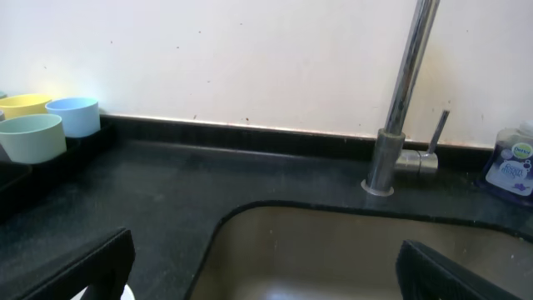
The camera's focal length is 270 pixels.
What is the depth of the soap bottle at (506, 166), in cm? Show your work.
Real size ≈ 10.6 cm
Edges: (506, 128), (506, 198)
Size in the image = 198 - 128 = 70 px
Depth = focal length * real size / size in the image = 270 * 10.6 / 70 = 40.9 cm
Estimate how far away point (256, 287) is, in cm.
35.5
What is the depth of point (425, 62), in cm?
42.8
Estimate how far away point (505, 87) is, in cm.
43.2
